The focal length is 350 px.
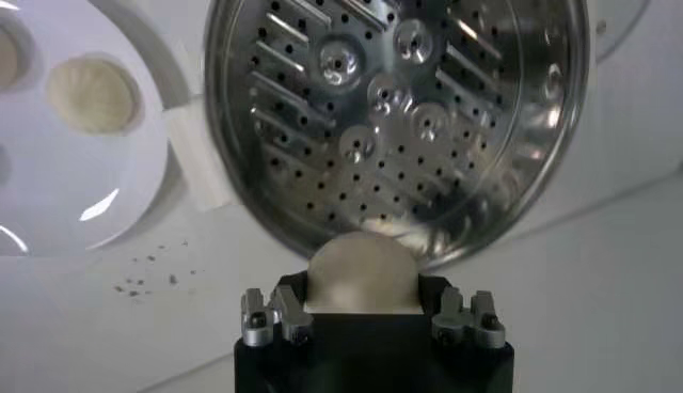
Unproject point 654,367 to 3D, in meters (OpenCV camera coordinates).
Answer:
(0.392, 0.215, 0.441)

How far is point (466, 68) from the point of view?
1.063 feet

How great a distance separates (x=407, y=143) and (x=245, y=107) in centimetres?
15.1

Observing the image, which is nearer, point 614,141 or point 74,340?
point 74,340

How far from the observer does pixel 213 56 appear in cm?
23.9

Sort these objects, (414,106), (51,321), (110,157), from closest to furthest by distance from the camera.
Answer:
(414,106) → (110,157) → (51,321)

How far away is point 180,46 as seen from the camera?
40.1cm

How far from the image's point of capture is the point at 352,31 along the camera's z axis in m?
0.30

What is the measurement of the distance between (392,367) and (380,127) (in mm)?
238

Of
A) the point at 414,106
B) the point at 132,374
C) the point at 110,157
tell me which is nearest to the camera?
the point at 414,106

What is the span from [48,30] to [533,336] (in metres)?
0.66

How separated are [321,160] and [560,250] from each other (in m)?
0.43

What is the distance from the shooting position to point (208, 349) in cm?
53.2

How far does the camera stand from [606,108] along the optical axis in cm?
53.9

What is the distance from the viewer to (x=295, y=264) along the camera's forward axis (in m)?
0.52

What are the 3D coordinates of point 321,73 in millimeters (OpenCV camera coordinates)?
(-21, -109, 304)

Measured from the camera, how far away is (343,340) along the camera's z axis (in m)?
0.15

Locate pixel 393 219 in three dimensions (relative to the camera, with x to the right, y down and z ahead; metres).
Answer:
(0.048, 0.021, 0.349)

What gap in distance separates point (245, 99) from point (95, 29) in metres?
0.21

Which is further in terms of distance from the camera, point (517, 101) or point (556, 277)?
point (556, 277)

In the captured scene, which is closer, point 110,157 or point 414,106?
point 414,106

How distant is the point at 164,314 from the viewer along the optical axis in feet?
1.65

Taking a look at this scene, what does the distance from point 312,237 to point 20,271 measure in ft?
1.37
